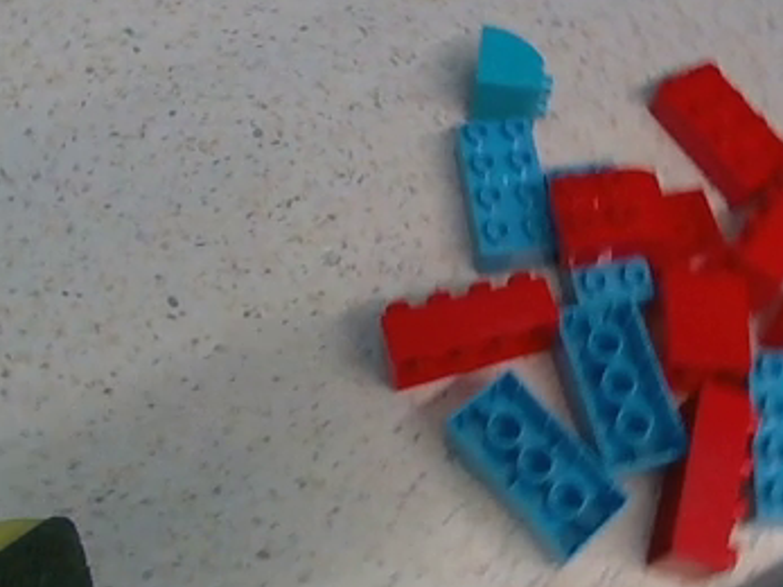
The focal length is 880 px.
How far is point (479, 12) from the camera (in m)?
0.431
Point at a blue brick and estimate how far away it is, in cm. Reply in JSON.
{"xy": [504, 436], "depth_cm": 31.7}
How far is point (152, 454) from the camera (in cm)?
31.7
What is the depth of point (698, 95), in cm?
39.5
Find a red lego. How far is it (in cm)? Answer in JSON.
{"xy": [447, 335], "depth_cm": 31.7}
